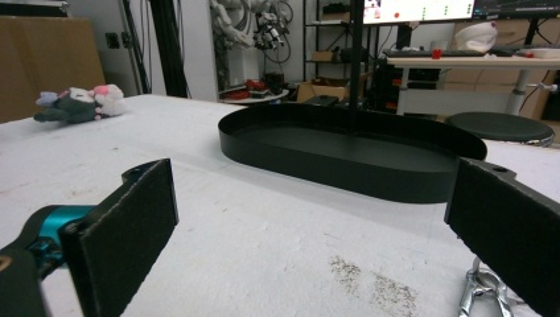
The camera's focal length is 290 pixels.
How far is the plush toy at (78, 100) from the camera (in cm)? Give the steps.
Physical span ≈ 5.5 cm
Edge pixels: (77, 88), (80, 121)
Apparent span = √((80 − 77)² + (121 − 88)²) = 33 px
Depth = focal length × physical span / apparent span = 290 × 5.5 / 33 = 48.3 cm
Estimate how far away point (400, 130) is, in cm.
36.0
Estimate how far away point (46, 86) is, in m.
1.61
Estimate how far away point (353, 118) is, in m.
0.38
